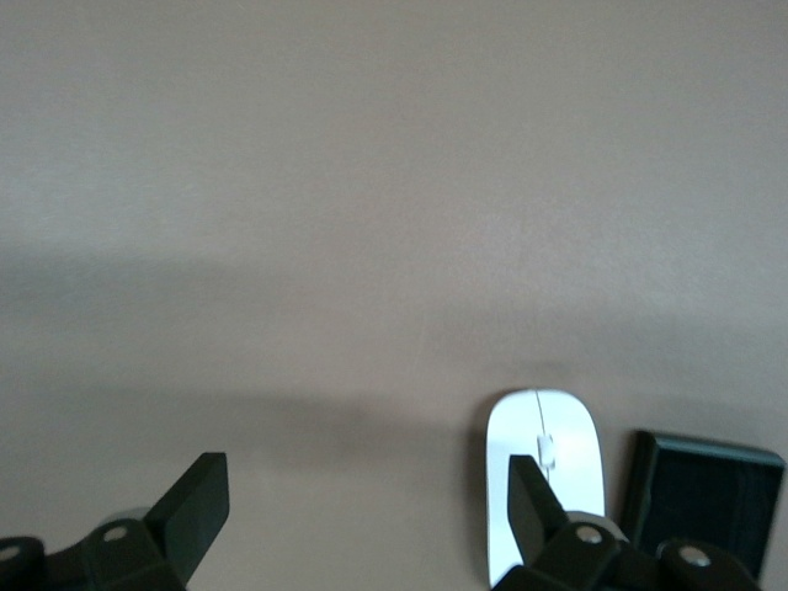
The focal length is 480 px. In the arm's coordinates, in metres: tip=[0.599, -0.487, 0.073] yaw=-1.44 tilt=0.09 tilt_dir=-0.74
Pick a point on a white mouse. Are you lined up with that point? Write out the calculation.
White mouse: pixel (546, 425)
Going straight down, the gripper lands at: (367, 420)
Gap right in the picture ≈ 0.084 m
Gap up in the picture ≈ 0.000 m
Picture right, in the arm's axes = (cos(yaw), sin(yaw)) = (cos(-1.44), sin(-1.44)) = (0.130, -0.991)
Picture up, in the arm's axes = (-sin(yaw), cos(yaw)) = (0.991, 0.130)
Move = gap right × picture right + gap up × picture up = 0.084 × (0.130, -0.991) + 0.000 × (0.991, 0.130) = (0.011, -0.083) m
New position = tip + move = (0.599, -0.487) + (0.011, -0.083) = (0.610, -0.570) m
Length of the move = √(0.011² + (-0.083)²) = 0.084 m
Lined up (within 0.02 m)? 0.084 ≥ 0.02, so no
